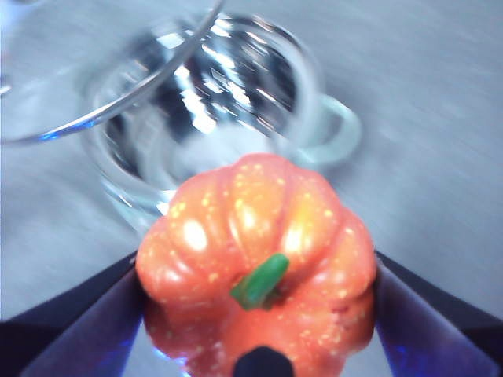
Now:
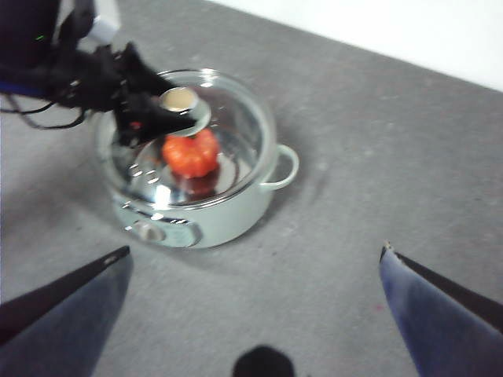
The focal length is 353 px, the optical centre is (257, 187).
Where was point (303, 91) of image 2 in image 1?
[356, 39]
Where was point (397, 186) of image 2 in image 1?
[499, 151]
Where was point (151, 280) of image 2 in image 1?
hidden
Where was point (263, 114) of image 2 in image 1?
[302, 58]
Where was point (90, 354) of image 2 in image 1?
on the gripper
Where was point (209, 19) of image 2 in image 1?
out of view
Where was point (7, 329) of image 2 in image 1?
on the gripper
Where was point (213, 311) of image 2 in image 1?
hidden
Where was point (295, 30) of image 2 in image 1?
out of view
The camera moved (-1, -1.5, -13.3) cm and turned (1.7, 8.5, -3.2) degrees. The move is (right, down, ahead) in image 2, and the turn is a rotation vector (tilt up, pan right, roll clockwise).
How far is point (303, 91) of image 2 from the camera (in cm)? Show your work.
In image 1: (356, 39)
Lens distortion: small
Corrected for the turn = (356, 39) rotated by (-1.7, -8.5, 3.2) degrees = (308, 60)
Disparity in y = 60 − 91 = -31 px
Pixels from centre = 60 − 187 = -127 px
Depth = (focal length × move down − pixels from centre × move ahead) ÷ disparity = (353 × (-1.5) − (-127) × (-13.3)) ÷ (-31) = (-529.5 − 1689.1) ÷ (-31) = -2218.6 ÷ (-31) = 71.6 cm
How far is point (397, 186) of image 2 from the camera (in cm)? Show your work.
In image 1: (499, 151)
Lens distortion: small
Corrected for the turn = (499, 151) rotated by (-1.7, -8.5, 3.2) degrees = (429, 175)
Disparity in x = 429 − 397 = 32 px
Pixels from centre = 429 − 257 = 172 px
Depth = (focal length × move right − pixels from centre × move ahead) ÷ disparity = (353 × (-1) − 172 × (-13.3)) ÷ 32 = (-353 − (-2287.6)) ÷ 32 = 1934.6 ÷ 32 = 60.5 cm
